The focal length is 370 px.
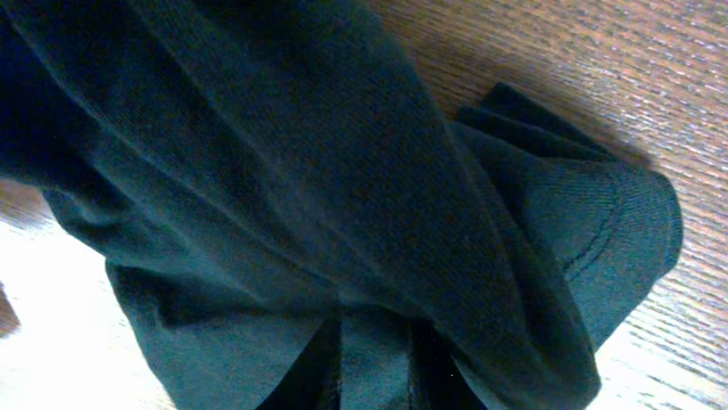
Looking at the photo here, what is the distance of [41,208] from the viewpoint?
0.417 ft

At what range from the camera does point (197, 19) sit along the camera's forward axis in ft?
0.275

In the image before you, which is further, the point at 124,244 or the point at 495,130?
the point at 124,244

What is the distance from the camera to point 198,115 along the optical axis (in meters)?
0.090

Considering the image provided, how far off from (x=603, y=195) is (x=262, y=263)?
8.6 centimetres

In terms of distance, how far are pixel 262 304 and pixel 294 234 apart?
31mm

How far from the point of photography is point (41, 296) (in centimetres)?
13.8

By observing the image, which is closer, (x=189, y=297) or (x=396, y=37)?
(x=396, y=37)

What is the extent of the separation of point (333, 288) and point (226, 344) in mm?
44

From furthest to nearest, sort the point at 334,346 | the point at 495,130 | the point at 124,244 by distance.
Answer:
the point at 124,244 → the point at 495,130 → the point at 334,346

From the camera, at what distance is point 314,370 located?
6.2 centimetres

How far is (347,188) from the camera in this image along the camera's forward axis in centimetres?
7.4

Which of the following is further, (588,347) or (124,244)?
(124,244)

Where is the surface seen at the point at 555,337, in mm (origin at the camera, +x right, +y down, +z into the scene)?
(44, 30, 83)

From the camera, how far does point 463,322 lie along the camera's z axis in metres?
0.073

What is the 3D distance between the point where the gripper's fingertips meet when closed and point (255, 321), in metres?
0.035

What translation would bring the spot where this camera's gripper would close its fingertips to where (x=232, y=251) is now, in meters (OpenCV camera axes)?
(-0.035, -0.022, 0.008)

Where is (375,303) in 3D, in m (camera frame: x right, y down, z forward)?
(0.004, 0.024, 0.091)

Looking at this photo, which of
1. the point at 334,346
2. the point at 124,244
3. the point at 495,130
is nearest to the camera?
the point at 334,346

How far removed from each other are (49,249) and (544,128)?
0.167 meters

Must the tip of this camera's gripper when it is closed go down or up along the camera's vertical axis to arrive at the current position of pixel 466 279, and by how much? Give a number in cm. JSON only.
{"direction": "up", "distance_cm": 2.0}

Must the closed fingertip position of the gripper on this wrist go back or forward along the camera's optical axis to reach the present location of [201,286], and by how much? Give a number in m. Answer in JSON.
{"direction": "forward", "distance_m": 0.020}

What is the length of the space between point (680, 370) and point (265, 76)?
0.458ft

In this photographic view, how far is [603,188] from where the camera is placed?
0.266ft

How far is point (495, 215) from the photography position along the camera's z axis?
0.263 ft

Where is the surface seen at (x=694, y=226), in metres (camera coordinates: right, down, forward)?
(0.088, 0.006, 0.096)

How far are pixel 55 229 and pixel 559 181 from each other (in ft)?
0.524
